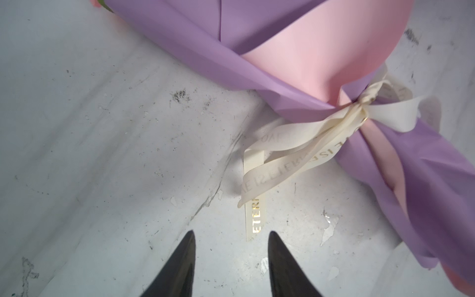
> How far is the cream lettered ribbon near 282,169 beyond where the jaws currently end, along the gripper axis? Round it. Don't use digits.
Eight centimetres.
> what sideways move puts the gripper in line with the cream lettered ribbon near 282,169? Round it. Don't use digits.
Right five centimetres.
